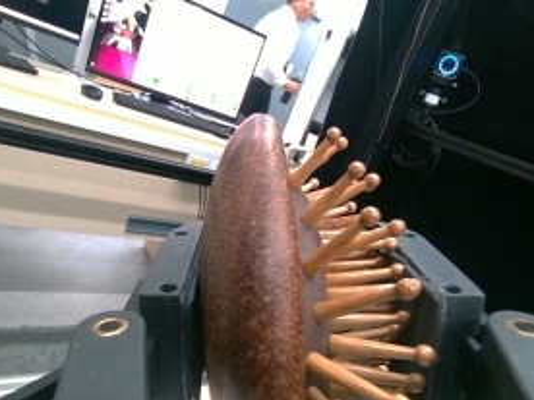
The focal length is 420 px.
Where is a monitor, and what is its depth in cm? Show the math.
Pixel: (167, 47)
Opposite edges: (88, 23), (251, 73)
Size in the image = sqrt((251 - 88)^2 + (73 - 23)^2) = 170 px
Physical size: about 63.1 cm
Depth = focal length * physical size / size in the image = 420 * 63.1 / 170 = 155.9 cm
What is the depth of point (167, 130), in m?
1.343
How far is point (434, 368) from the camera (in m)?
0.079
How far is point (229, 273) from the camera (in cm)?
7.5
